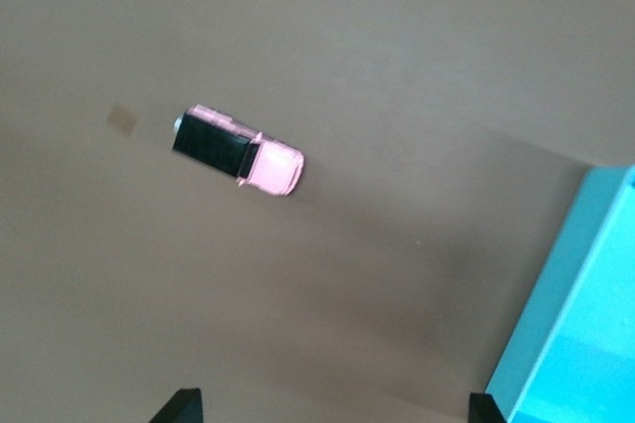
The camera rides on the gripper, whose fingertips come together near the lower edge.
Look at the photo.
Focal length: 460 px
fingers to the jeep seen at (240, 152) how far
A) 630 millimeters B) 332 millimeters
B)

